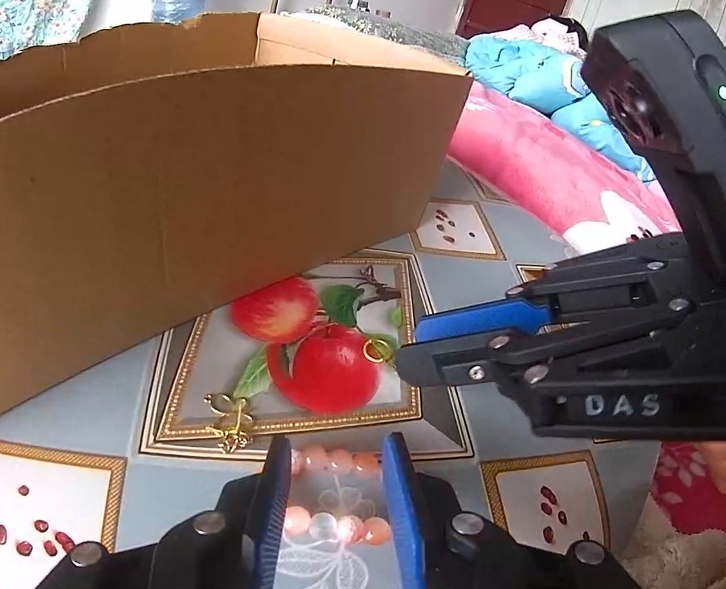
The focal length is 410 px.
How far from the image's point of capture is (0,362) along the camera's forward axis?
0.102 meters

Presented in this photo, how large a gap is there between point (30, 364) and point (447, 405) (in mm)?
174

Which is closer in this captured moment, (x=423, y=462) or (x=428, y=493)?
(x=428, y=493)

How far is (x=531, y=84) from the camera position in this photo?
669 millimetres

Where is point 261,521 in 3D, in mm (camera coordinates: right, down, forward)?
(-21, 47, 73)

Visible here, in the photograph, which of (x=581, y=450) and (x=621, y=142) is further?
(x=621, y=142)

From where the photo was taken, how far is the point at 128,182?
10.8cm

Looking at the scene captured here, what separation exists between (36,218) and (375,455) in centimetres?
14.4

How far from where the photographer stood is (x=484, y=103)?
49.7cm

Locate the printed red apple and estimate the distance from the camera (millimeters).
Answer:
(328, 368), 172 millimeters

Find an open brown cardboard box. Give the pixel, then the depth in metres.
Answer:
(146, 196), 0.116 metres

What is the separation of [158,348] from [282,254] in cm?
7.1

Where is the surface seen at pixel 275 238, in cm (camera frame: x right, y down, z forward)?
(-3.8, -2.6, 17.7)

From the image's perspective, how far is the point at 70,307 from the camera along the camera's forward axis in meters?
0.117

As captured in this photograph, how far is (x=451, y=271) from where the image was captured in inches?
9.61

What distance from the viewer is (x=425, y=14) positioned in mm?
2302

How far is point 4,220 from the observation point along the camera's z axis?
81 mm

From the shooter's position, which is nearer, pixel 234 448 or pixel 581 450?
pixel 234 448

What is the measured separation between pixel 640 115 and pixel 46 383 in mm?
229
